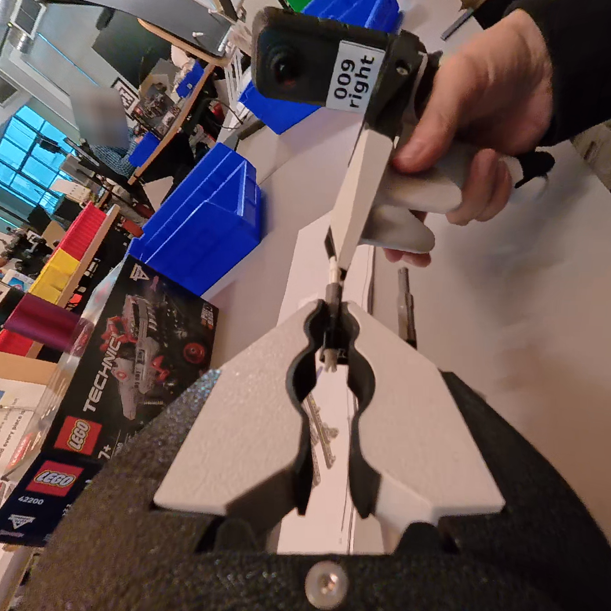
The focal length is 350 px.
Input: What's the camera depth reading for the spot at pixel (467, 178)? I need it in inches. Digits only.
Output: 8.0
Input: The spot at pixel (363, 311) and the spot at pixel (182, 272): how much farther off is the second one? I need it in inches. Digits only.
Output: 18.7
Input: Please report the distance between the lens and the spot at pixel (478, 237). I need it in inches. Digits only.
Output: 10.9
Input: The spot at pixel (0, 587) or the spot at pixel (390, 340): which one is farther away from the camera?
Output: spot at pixel (0, 587)
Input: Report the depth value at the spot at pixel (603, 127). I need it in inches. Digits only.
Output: 33.7
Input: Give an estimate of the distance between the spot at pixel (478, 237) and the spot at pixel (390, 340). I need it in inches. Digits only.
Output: 8.4
